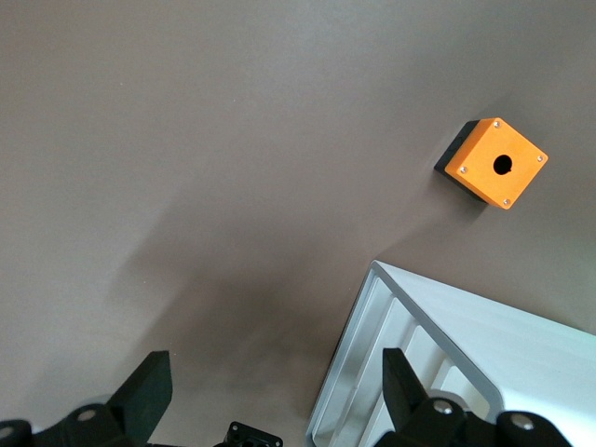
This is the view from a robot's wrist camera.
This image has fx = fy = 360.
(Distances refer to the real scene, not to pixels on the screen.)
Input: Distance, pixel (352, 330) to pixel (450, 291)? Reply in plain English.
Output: My estimate is 13.2 cm.
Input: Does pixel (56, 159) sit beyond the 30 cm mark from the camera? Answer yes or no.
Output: yes
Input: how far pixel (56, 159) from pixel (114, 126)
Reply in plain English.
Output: Just about 8.3 cm.
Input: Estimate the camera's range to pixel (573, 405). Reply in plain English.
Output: The camera is 21.3 cm from pixel (573, 405).
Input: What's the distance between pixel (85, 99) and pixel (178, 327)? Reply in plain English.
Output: 30.5 cm
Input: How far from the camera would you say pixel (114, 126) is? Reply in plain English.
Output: Somewhere near 42.3 cm.
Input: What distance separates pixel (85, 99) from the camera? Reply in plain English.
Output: It's about 41.5 cm away.
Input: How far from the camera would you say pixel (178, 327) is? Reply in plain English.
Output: Maybe 48.4 cm.
